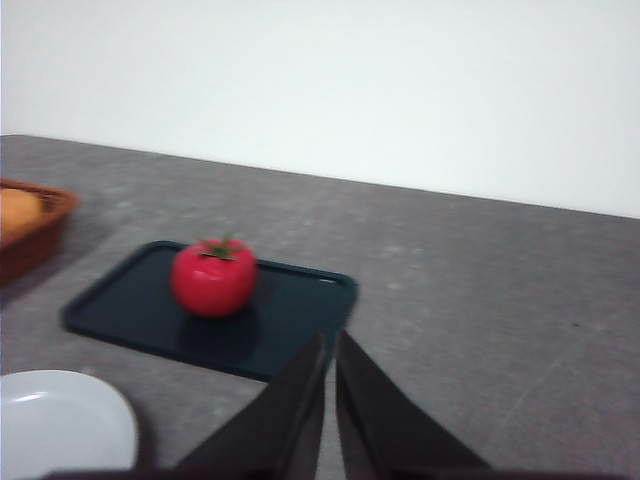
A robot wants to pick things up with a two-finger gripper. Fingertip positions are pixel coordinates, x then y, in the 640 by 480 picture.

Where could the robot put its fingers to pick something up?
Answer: [[165, 286], [262, 273]]

